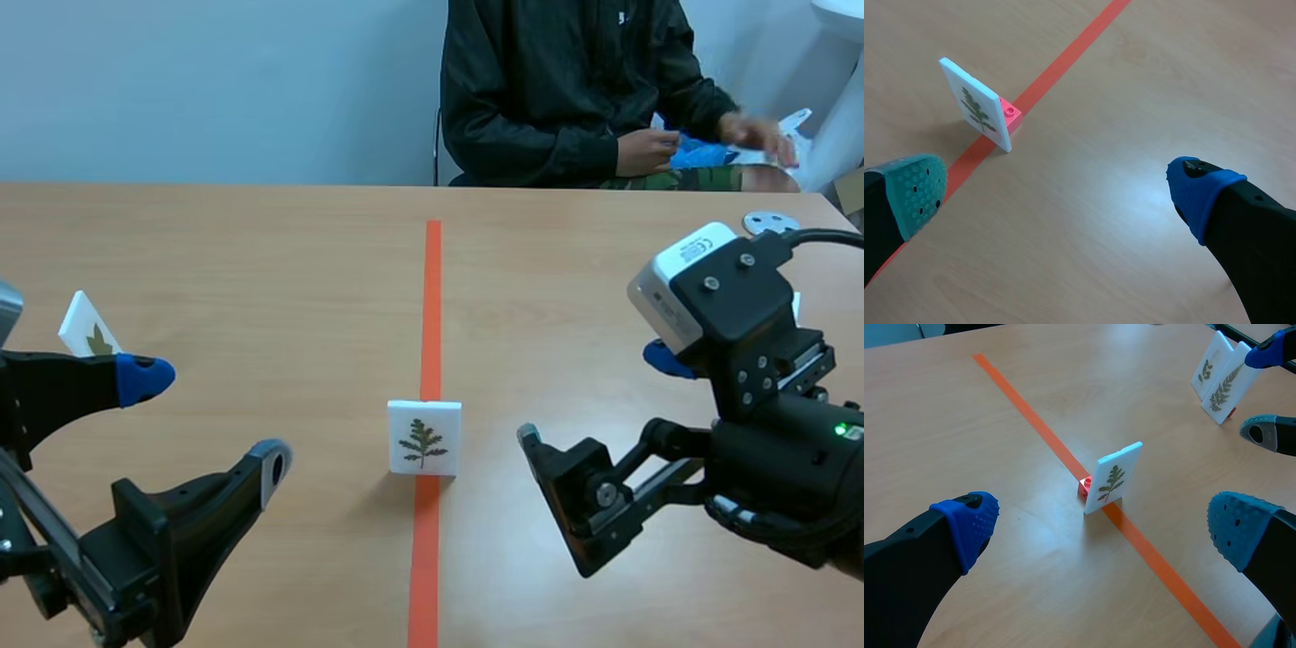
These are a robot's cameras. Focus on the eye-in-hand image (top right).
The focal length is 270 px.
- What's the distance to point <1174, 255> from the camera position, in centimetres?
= 26.0
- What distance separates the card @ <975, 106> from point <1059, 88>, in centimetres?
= 11.5
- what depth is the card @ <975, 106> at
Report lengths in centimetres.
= 22.5
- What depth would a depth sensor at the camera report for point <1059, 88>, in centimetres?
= 31.2
